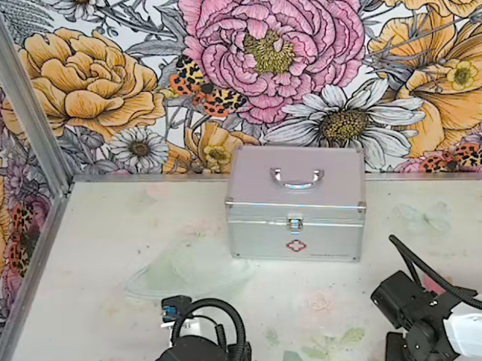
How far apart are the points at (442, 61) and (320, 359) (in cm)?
60.1
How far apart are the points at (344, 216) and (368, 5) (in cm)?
37.3
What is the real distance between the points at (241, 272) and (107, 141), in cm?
43.5
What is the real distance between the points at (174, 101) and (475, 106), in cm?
61.1
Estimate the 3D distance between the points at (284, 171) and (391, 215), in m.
0.286
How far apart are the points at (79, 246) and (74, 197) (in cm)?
15.8
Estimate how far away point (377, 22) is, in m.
0.996
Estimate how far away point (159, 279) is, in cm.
107.2
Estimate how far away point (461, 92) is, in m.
1.101
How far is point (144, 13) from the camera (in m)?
0.982
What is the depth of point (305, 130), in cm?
118.5
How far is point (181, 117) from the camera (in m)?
1.152
